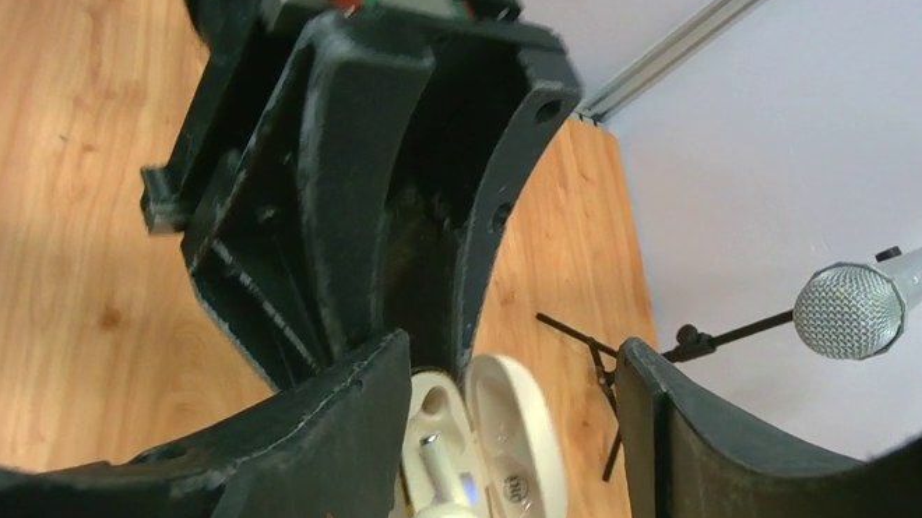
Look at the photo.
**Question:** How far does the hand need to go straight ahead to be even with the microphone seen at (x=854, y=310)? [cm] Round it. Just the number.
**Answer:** 8

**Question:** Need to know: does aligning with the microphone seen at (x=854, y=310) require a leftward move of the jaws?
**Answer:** no

